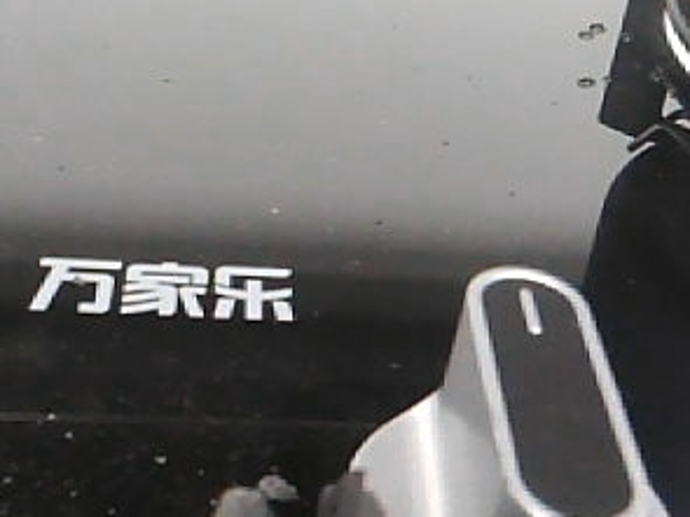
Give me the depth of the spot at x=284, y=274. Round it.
23 cm
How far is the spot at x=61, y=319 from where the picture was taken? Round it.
21 cm
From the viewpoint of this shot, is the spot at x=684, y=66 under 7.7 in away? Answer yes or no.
no
